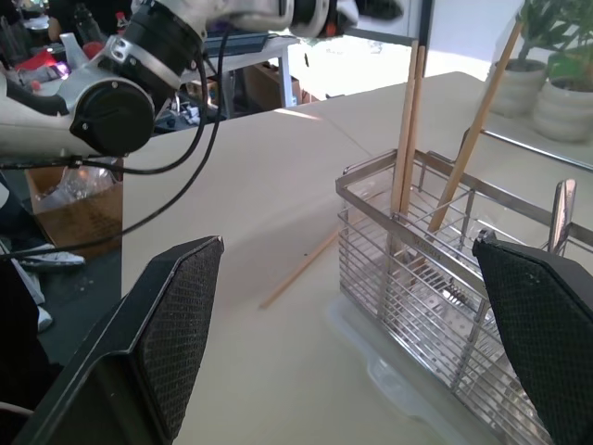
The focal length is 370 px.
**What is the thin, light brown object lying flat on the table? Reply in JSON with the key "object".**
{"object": "chopstick"}

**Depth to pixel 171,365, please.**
6.8 centimeters

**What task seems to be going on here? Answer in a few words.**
Putting chopsticks into a utensil basket

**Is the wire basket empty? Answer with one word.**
No

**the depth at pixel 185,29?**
31.4 centimeters

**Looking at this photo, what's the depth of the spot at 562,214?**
20.4 centimeters

